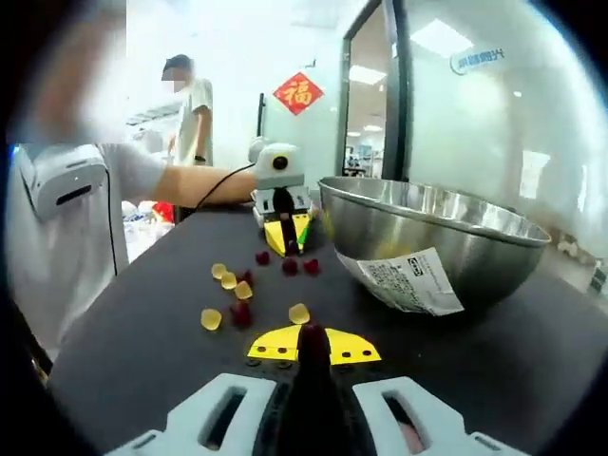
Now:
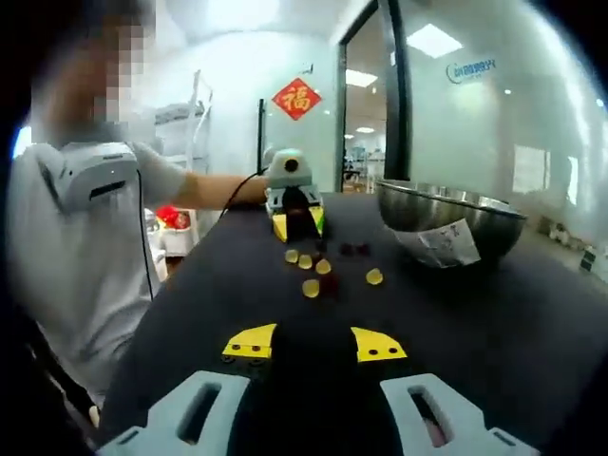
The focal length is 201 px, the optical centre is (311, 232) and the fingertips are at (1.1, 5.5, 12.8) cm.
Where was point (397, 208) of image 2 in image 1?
[340, 223]
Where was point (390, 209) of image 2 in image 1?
[333, 224]
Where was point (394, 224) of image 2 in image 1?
[339, 246]
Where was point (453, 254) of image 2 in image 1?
[415, 299]
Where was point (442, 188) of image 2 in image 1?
[427, 191]
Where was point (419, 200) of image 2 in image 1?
[371, 214]
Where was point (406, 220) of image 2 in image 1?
[351, 242]
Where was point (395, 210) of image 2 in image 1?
[338, 226]
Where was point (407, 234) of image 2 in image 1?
[351, 261]
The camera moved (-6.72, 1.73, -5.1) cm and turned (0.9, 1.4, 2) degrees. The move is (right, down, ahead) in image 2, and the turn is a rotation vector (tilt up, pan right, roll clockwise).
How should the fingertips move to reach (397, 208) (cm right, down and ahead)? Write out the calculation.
Same point in image 1: (340, 223)
Lens distortion: too large to triangulate
Depth by eye ≈ 17.9 cm
Right of the camera ≈ 8.3 cm
Down from the camera ≈ -2.3 cm
Offset = (right, down, depth) - fingertips = (8.3, -2.3, 17.9) - (1.1, 5.5, 12.8) = (7.2, -7.8, 5.1) cm
Between the fingers? no
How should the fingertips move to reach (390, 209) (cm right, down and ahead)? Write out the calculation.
Same point in image 1: (333, 224)
Lens distortion: too large to triangulate
Depth by eye ≈ 19.1 cm
Right of the camera ≈ 8.1 cm
Down from the camera ≈ -2.4 cm
Offset = (right, down, depth) - fingertips = (8.1, -2.4, 19.1) - (1.1, 5.5, 12.8) = (7.0, -7.9, 6.3) cm
Between the fingers? no
